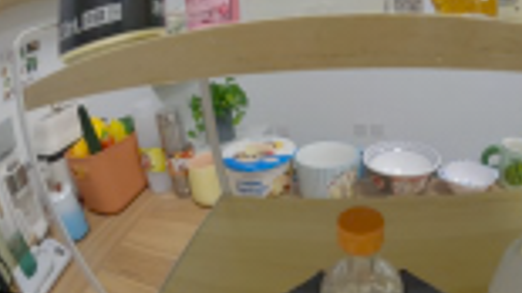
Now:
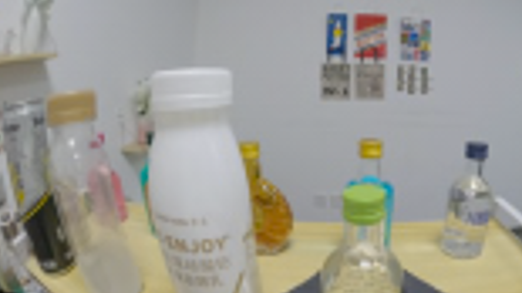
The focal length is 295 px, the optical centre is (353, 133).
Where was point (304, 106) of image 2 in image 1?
hidden
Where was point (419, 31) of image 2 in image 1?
out of view
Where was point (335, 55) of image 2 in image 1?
out of view
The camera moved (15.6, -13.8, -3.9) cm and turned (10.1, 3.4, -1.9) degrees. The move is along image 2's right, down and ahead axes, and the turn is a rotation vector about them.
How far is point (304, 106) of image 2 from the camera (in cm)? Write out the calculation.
In image 1: hidden, so can't triangulate
Estimated depth ≈ 190.6 cm
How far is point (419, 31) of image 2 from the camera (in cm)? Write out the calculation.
In image 1: out of view, so can't triangulate
Estimated depth ≈ 185.3 cm
